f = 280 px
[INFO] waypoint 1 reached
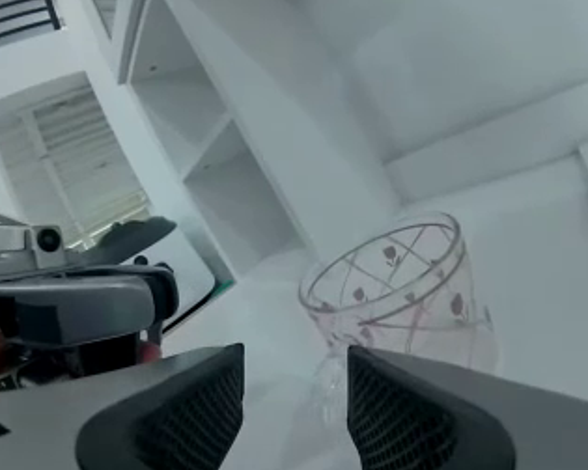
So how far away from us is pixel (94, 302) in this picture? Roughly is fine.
Approx. 11cm.

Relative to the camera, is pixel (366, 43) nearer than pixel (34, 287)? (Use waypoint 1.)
No.

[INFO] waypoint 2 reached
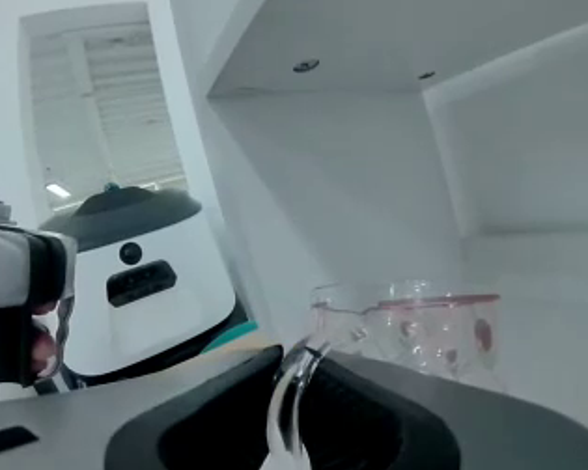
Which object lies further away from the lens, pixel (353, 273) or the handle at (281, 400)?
Pixel (353, 273).

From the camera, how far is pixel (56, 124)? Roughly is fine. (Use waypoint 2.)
Approx. 211cm.

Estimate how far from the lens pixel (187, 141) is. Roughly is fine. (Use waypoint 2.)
Approx. 114cm.

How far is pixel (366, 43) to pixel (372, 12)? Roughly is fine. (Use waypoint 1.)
Approx. 5cm.

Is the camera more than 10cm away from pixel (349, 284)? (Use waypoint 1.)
Yes.

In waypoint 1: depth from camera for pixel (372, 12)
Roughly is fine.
Approx. 36cm.

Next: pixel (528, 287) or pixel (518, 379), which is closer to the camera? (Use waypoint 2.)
Pixel (518, 379).

